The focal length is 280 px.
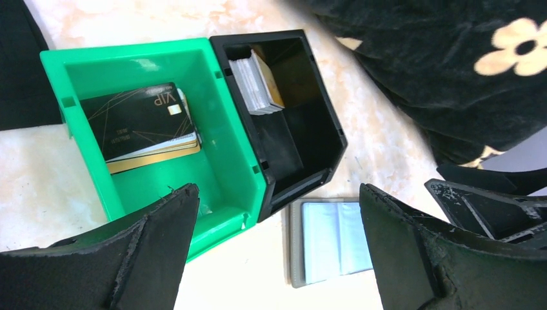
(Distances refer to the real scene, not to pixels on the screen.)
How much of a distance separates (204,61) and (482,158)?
52.6 cm

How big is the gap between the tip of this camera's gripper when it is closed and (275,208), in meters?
0.156

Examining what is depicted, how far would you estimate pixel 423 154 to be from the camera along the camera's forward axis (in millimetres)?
553

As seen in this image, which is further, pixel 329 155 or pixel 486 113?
pixel 486 113

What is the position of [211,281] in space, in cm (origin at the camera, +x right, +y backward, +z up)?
(-6.8, -28.4, -13.0)

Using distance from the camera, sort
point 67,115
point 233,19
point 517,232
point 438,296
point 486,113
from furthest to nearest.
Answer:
1. point 486,113
2. point 233,19
3. point 517,232
4. point 67,115
5. point 438,296

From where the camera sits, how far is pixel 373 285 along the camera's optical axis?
412mm

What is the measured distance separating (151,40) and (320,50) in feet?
0.830

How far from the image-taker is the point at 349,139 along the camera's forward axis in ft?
1.443

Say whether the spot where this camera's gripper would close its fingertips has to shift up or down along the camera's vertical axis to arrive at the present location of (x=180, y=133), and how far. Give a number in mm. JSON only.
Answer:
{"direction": "up", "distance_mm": 40}

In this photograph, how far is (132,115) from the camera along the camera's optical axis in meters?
0.245

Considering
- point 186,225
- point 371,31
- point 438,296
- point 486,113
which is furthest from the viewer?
point 486,113

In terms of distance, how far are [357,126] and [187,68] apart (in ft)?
0.968

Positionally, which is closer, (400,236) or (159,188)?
(400,236)

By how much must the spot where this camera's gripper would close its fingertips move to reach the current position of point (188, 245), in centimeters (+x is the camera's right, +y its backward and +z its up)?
(-4.3, 1.7, -2.4)

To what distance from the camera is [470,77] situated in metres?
0.410

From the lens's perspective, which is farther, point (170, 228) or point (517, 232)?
point (517, 232)

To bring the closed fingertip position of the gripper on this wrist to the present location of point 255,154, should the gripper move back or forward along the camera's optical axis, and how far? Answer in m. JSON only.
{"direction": "forward", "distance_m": 0.098}

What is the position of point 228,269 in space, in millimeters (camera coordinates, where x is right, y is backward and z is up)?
(-53, -296, -122)

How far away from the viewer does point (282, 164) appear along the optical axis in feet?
1.170

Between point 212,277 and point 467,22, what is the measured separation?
438mm

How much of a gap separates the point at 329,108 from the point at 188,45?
162 mm

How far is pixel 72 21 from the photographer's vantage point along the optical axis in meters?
0.256

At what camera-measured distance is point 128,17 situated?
0.284 metres

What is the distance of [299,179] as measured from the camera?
1.055 feet

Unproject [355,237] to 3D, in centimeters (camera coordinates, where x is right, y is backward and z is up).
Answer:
(11.0, -39.4, -11.8)

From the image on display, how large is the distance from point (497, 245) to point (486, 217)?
0.820ft
